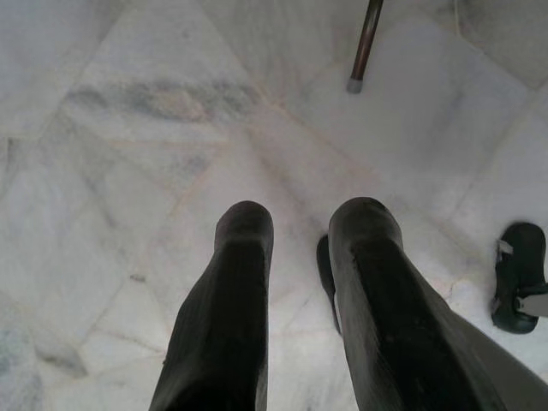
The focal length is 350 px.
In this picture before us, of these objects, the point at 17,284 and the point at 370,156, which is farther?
the point at 17,284

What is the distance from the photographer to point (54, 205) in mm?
671

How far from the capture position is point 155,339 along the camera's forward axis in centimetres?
66.3

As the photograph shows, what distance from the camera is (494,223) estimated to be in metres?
0.604

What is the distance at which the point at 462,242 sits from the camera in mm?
611

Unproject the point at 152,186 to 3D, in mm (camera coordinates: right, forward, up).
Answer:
(-235, 651, 34)

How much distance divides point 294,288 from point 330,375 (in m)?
0.174

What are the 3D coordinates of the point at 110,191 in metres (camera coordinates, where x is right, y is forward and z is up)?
(-0.321, 0.660, 0.025)

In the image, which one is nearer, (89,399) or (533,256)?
(533,256)

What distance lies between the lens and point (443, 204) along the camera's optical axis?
2.000ft

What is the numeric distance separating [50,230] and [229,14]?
1.768ft

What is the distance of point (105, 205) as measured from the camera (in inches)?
26.05

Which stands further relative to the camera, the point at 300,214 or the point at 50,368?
the point at 50,368

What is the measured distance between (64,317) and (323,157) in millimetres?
592

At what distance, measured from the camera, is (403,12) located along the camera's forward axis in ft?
1.976

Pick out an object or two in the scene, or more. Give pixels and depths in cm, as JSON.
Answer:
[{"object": "table leg", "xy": [364, 47], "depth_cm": 54.2}]

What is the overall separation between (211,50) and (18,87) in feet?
1.275

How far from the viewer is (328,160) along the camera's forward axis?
2.032 ft
